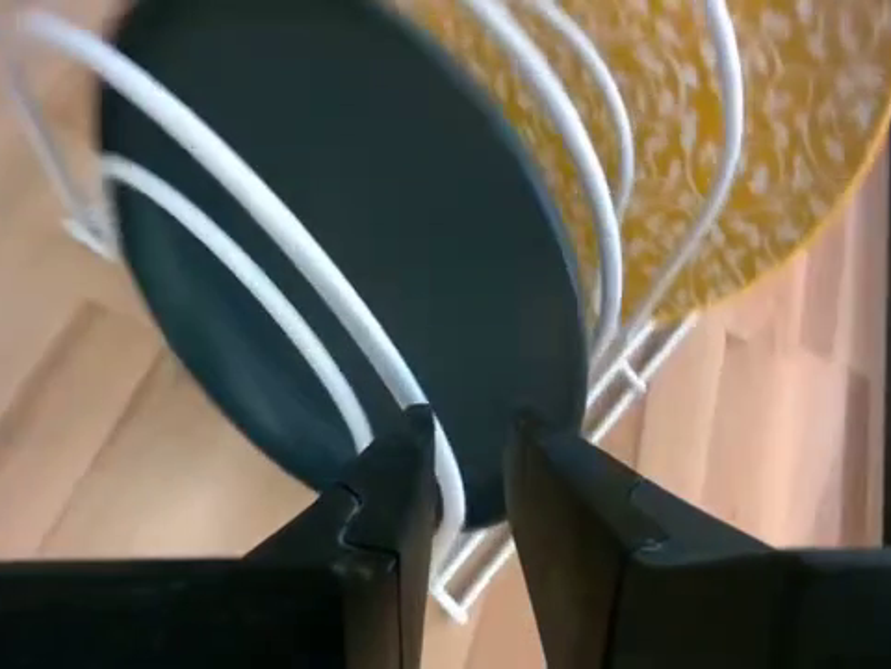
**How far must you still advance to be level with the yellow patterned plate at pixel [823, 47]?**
0.137 m.

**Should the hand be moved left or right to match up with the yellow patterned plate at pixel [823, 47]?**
Right.

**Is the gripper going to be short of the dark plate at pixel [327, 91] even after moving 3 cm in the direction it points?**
Yes.

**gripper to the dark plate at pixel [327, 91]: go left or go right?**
Left.

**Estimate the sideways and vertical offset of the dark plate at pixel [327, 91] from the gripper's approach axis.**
Left: 0.035 m, up: 0.058 m.

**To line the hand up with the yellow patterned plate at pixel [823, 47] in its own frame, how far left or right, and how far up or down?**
Right: 0.129 m, up: 0.075 m.

